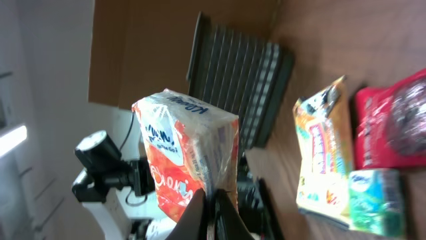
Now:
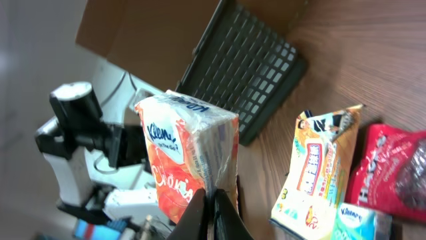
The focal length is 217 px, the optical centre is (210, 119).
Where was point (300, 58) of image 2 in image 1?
[286, 52]
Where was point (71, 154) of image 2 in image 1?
[105, 197]
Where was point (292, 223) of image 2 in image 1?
[316, 205]
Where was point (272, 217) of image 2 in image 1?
[299, 206]
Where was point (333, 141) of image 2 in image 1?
[327, 117]
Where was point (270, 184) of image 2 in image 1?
[292, 177]
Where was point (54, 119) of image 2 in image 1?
[84, 169]
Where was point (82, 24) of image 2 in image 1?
[90, 83]
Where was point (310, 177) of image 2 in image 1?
[319, 157]
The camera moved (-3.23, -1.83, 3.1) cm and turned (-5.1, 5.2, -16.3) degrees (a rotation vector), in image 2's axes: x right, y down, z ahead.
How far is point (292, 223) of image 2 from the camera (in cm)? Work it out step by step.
Same point in image 1: (316, 205)
Lens distortion: small
With the camera's turn undone = (316, 205) rotated by (5.1, -5.2, 16.3) degrees = (266, 203)
Parallax in x = 266 - 292 = -26 px
Pixels from centre = 266 - 210 = 56 px
Depth = (focal length * move right - pixels from centre * move ahead) / parallax = (217 * (-3.23) - 56 * 3.1) / (-26) = (-700.91 - 173.6) / (-26) = -874.51 / (-26) = 33.6 cm
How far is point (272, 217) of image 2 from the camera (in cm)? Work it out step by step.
Same point in image 1: (299, 206)
Lens distortion: small
With the camera's turn undone = (299, 206) rotated by (5.1, -5.2, 16.3) degrees = (251, 200)
Parallax in x = 251 - 272 = -21 px
Pixels from centre = 251 - 210 = 41 px
Depth = (focal length * move right - pixels from centre * move ahead) / parallax = (217 * (-3.23) - 41 * 3.1) / (-21) = (-700.91 - 127.1) / (-21) = -828.01 / (-21) = 39.4 cm
